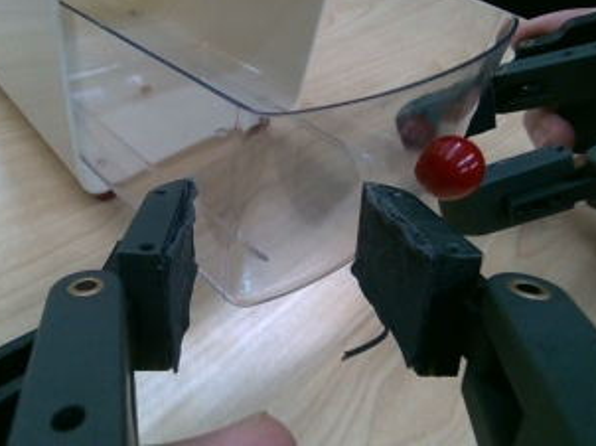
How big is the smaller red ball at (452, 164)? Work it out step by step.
Actual size: about 1.5 cm
Endpoints: (427, 190), (473, 144)
Size in the image = sqrt((473 - 427)^2 + (190 - 144)^2) = 65 px
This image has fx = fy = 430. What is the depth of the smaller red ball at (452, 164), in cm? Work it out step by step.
Distance from the camera = focal length * actual size / size in the image = 430 * 1.5 / 65 = 9.9 cm
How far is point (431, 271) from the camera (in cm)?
6.9
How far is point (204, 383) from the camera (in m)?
0.141
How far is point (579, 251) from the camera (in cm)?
21.2
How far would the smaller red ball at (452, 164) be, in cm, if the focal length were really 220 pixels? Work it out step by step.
Distance from the camera = focal length * actual size / size in the image = 220 * 1.5 / 65 = 5.1 cm
